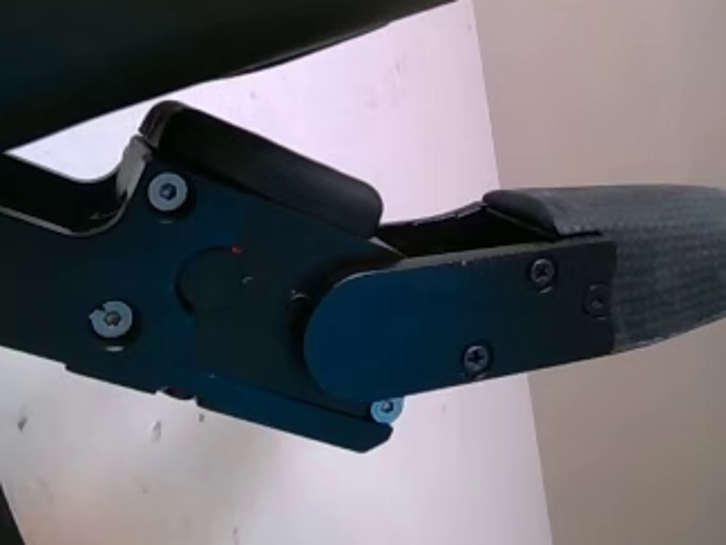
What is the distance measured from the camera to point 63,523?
20.0cm

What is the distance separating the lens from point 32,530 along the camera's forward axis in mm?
192

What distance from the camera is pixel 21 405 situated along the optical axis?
189 mm

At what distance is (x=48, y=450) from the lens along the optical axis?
0.196m
